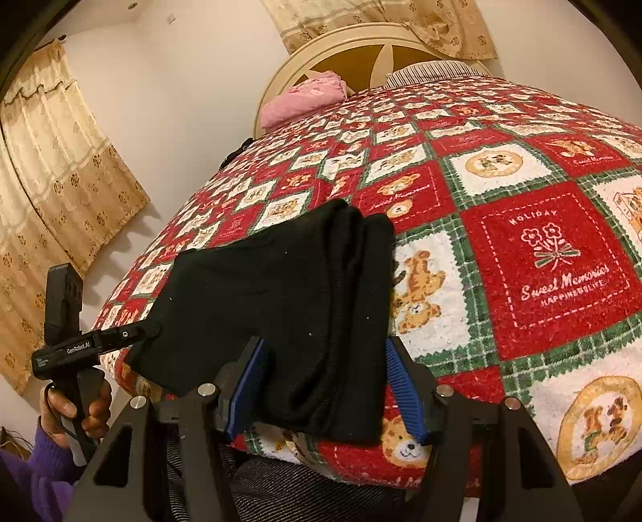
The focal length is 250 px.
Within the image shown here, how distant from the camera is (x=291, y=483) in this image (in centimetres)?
14.6

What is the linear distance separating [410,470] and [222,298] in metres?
0.164

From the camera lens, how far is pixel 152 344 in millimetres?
185

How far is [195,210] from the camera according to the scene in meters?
0.641

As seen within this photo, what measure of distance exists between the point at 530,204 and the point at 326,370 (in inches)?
5.93

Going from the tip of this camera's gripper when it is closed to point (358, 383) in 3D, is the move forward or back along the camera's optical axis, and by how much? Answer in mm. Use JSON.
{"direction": "back", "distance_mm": 24}

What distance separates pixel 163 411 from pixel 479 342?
130 mm

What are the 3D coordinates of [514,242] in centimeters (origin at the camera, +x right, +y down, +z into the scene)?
(10.1, -1.8, 10.2)

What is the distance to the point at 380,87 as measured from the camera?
4.167 ft

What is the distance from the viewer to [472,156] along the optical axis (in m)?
0.169

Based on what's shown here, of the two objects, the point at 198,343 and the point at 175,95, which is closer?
the point at 198,343

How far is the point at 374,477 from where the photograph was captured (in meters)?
0.083

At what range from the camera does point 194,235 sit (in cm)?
45.4

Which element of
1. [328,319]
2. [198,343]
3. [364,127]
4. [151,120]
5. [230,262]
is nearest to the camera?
[328,319]

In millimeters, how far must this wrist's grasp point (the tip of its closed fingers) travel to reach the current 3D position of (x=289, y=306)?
30

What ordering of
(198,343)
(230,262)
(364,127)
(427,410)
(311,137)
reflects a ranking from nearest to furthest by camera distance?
(427,410), (198,343), (230,262), (364,127), (311,137)

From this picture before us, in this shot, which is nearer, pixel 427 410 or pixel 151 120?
pixel 427 410

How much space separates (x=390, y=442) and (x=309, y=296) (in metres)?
0.086

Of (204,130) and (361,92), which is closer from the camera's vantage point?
(361,92)

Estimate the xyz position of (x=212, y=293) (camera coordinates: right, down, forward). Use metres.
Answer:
(-0.089, 0.014, 0.184)

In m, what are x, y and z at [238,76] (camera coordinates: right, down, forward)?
(-0.683, -1.607, 1.408)

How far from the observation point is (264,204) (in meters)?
0.388

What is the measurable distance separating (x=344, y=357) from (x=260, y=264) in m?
0.092

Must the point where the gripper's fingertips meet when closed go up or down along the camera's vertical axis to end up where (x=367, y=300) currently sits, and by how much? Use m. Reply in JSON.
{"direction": "up", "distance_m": 0.024}

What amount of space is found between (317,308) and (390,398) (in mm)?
59

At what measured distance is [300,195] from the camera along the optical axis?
0.350m

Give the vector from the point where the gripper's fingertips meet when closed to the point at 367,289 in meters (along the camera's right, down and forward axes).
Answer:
(0.022, -0.029, 0.003)
